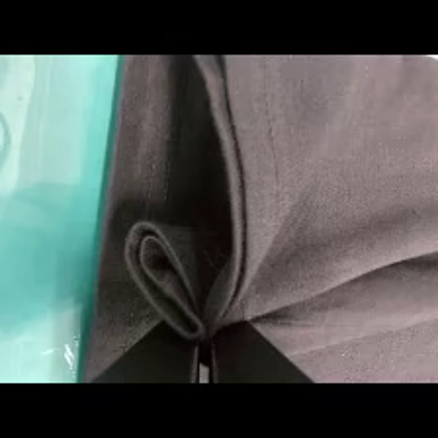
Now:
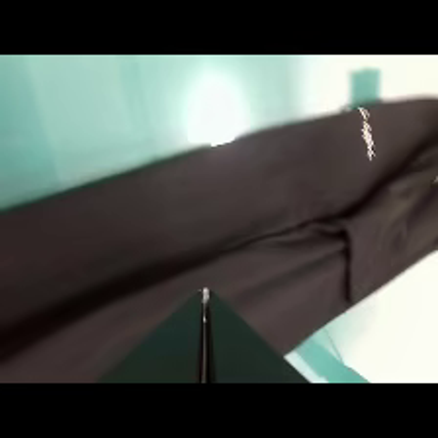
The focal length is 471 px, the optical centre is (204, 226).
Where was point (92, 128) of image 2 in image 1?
out of view
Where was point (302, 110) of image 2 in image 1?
out of view
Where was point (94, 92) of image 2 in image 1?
out of view
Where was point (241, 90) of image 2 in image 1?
out of view
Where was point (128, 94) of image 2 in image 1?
out of view
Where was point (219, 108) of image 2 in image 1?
out of view
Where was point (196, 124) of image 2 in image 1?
out of view
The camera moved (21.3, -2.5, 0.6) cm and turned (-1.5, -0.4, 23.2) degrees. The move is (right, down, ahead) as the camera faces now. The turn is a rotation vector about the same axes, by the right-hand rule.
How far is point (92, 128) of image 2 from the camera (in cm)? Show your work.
Match in image 1: out of view, so can't triangulate
Estimated depth ~ 28.6 cm
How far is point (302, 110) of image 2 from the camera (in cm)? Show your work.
Match in image 1: out of view, so can't triangulate
Estimated depth ~ 39.6 cm
